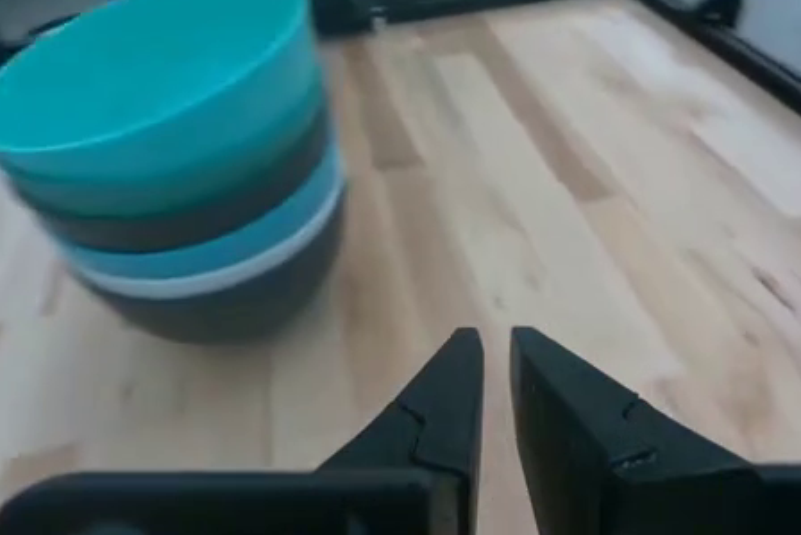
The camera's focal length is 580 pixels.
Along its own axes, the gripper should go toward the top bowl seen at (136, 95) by 0.172m to the left and 0.023m up.
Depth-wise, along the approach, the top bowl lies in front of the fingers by 0.220m.
